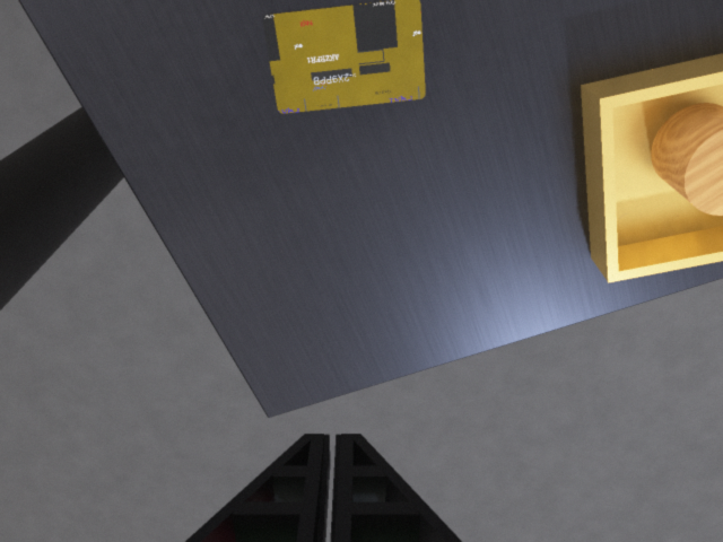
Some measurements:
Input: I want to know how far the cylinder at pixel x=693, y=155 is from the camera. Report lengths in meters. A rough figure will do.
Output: 0.33 meters
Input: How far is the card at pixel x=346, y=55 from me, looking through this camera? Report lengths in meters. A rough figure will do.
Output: 0.35 meters
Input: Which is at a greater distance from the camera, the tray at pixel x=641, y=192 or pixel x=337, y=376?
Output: pixel x=337, y=376
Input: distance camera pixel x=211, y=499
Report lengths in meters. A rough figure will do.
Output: 1.81 meters
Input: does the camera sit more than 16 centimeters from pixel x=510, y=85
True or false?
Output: true
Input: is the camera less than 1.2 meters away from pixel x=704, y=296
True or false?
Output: false
